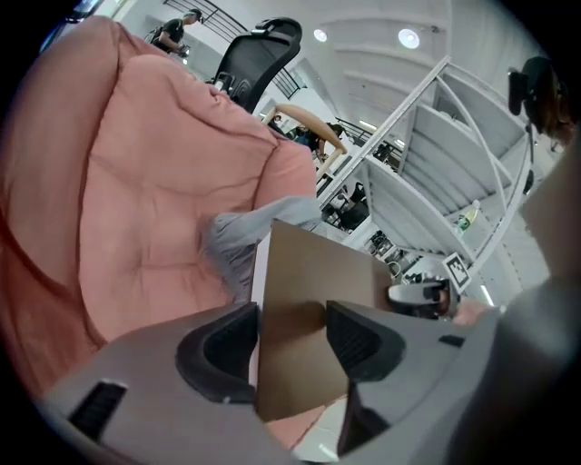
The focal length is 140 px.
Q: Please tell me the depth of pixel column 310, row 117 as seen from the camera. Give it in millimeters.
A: 399 mm from the camera.
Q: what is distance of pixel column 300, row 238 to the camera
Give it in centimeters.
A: Pixel column 300, row 238 sits about 10.8 cm away.
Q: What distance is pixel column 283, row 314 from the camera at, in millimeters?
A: Roughly 84 mm.
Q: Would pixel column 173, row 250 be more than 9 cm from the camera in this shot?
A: Yep
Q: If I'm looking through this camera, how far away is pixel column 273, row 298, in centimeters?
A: 8.6 cm or so.
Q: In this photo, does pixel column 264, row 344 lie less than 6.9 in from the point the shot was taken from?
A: Yep
